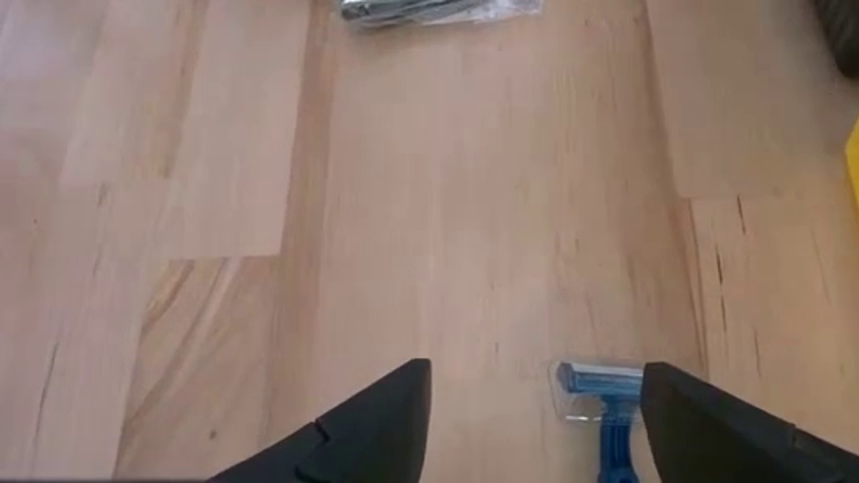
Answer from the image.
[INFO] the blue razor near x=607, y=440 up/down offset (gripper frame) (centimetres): 3.8 down
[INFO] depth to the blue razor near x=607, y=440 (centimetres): 15.1
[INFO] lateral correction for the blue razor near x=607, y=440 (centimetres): 2.1 right
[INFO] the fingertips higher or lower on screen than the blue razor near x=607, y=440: higher
